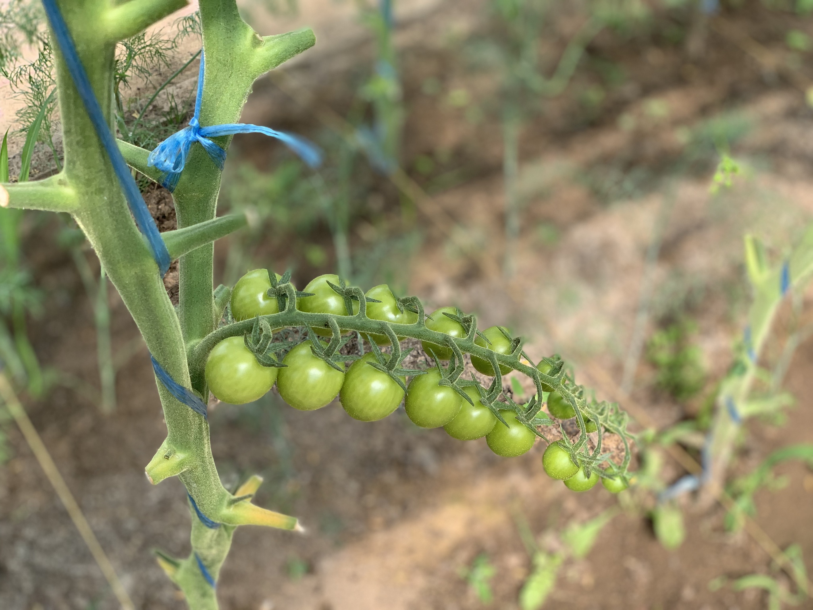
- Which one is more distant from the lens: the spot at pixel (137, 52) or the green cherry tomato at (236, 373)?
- the spot at pixel (137, 52)
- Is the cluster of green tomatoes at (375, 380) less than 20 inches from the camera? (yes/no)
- yes
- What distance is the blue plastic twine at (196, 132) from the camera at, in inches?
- 14.3 inches
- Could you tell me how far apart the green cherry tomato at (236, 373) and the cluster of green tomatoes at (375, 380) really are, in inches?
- 2.0 inches
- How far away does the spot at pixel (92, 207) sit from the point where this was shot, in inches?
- 13.0 inches
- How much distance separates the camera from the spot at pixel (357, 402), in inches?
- 14.2 inches
